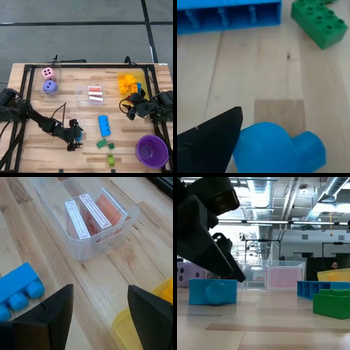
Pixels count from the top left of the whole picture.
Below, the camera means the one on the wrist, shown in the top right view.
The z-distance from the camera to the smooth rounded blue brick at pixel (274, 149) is 10 cm.
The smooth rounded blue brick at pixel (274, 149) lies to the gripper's left.
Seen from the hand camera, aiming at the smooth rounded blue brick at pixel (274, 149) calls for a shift down.
